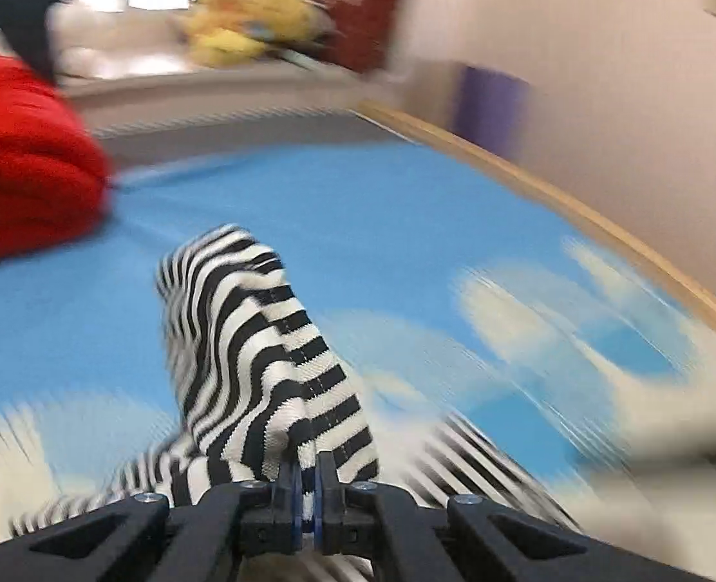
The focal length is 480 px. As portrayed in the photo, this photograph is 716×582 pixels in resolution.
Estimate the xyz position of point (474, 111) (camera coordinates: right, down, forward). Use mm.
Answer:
(335, -515, 1268)

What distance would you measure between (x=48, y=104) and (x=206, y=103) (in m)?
0.554

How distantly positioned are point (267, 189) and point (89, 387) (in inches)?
20.89

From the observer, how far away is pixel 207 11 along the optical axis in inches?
44.59

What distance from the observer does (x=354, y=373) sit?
0.494m

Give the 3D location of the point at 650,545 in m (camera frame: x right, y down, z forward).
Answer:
(0.292, 0.233, 0.349)

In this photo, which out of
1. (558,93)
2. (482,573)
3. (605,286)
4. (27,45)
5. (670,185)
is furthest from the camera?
(558,93)

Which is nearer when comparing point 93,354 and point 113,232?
point 93,354

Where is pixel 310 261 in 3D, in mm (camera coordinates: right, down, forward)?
(-66, -42, 667)

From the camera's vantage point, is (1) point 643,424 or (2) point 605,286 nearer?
(1) point 643,424

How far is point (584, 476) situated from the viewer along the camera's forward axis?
0.415 meters

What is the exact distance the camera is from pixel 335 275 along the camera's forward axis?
0.643 meters

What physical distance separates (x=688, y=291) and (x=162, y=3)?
78.50 inches

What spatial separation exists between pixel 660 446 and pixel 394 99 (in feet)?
4.036

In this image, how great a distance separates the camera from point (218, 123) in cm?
111.7

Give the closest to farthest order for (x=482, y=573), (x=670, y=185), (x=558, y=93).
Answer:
(x=482, y=573), (x=670, y=185), (x=558, y=93)

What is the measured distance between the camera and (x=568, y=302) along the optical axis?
0.682 metres

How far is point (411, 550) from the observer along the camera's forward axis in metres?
0.071

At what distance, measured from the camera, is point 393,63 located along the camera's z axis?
1.310 meters

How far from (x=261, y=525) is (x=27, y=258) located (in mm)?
678

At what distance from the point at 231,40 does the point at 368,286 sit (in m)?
0.859

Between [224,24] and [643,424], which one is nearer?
[643,424]

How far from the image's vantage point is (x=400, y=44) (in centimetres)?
128.8
